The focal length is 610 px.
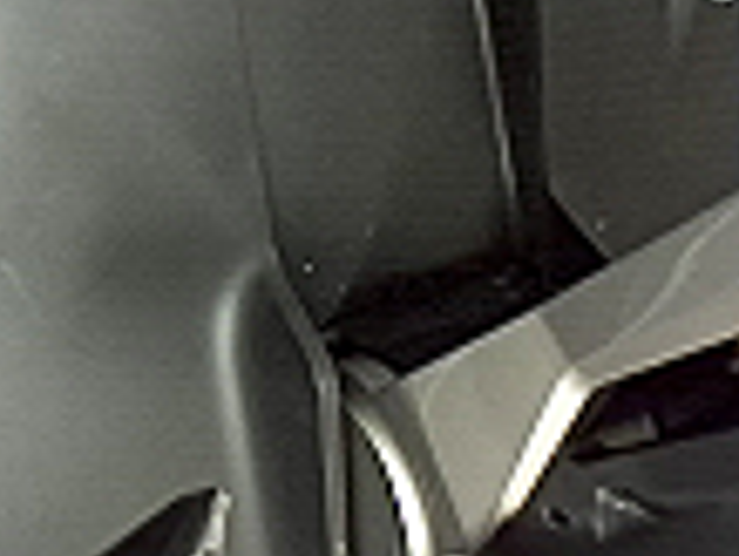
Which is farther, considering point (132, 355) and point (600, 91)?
point (600, 91)

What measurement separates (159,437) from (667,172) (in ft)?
1.32

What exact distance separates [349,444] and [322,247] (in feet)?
0.38

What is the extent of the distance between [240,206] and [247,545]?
173 millimetres

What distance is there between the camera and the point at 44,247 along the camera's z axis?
9.49 inches

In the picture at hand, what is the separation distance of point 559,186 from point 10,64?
32.5 centimetres

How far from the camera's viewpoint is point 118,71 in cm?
25.0

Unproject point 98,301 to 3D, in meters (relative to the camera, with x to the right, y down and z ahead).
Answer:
(-0.119, 0.010, 0.255)

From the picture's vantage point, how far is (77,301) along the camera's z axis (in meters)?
0.25

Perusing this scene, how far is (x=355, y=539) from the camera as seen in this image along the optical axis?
1.014 feet

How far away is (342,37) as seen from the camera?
350 mm

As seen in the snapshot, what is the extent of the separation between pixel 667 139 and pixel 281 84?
0.977 feet

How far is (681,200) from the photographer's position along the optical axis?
0.48m

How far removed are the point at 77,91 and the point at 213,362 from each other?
0.14 meters

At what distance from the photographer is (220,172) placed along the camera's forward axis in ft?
0.92

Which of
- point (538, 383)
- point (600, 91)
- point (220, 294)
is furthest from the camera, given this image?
point (600, 91)

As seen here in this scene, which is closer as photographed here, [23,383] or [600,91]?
[23,383]

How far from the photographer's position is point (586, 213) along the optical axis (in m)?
0.43

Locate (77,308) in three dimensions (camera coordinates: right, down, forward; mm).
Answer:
(-126, 13, 251)

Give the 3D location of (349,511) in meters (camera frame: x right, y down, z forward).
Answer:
(-0.011, 0.118, 0.307)

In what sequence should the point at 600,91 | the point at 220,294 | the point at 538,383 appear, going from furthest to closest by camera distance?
the point at 600,91, the point at 220,294, the point at 538,383

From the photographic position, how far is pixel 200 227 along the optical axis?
10.93 inches

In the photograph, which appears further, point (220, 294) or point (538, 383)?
point (220, 294)
